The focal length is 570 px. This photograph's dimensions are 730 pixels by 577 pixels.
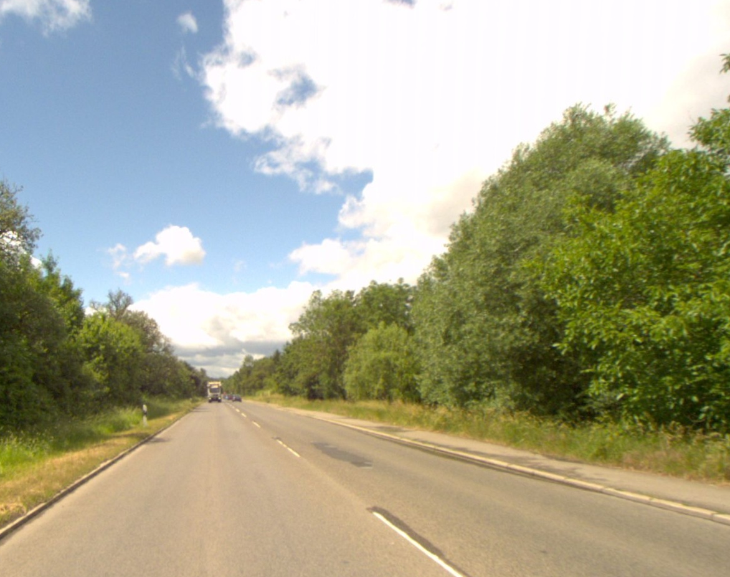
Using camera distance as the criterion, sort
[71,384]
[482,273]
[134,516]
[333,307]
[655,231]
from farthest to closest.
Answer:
[333,307] → [71,384] → [482,273] → [655,231] → [134,516]

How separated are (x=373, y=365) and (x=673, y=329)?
96.0 ft

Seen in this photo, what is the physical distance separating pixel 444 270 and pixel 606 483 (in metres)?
15.7

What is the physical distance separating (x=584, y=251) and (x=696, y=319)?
3034 millimetres

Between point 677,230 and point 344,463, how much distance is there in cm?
803

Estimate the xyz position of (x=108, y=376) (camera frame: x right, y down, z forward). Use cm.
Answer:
(-1463, 476, 2979)

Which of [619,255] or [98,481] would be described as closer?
[98,481]

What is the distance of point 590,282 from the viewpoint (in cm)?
1571

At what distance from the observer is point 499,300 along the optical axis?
66.7 feet

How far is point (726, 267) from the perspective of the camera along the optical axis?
13.9 m

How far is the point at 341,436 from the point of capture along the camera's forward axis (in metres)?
21.2

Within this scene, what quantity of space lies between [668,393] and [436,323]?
10314mm

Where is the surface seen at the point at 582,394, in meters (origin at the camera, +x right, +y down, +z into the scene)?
(6.94, 3.77, 21.38)

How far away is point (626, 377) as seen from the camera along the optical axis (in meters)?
13.6

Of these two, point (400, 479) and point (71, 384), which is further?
point (71, 384)

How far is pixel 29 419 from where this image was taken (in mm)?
15995

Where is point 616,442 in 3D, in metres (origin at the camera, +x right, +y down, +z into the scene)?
(5.18, 3.45, 13.70)

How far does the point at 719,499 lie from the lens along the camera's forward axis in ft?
33.3

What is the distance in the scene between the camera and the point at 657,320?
43.8 feet

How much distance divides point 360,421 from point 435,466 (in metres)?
17.5

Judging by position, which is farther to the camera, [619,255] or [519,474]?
[619,255]

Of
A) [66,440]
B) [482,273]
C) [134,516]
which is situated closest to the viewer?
[134,516]

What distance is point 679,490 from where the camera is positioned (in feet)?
35.6
